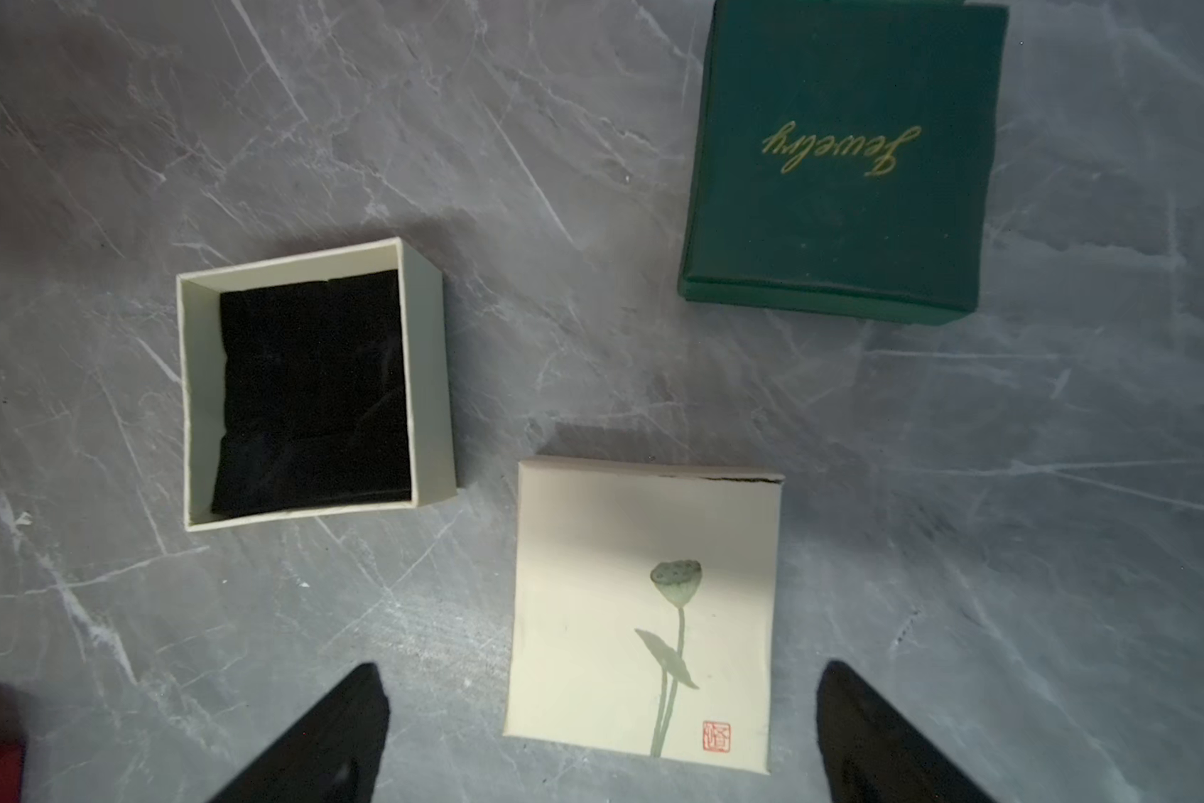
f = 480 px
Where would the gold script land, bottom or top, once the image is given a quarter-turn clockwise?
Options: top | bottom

bottom

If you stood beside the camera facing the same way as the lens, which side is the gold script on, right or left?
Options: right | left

right

